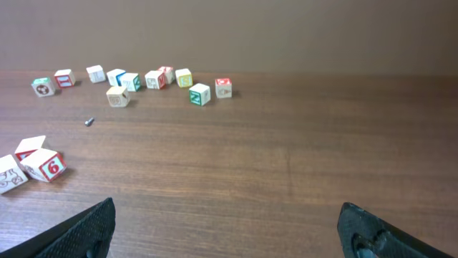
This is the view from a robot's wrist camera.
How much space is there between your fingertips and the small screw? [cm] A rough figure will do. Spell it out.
forty centimetres
